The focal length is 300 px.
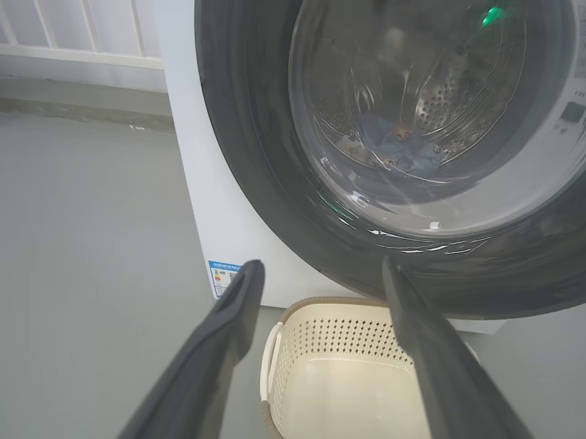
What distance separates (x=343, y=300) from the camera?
17.66 inches

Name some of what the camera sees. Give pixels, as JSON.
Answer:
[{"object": "light blue garments", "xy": [397, 146]}, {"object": "steel perforated drum", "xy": [460, 91]}]

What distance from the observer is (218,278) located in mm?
509

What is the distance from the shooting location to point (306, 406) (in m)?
0.472

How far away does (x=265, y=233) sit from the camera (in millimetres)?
436
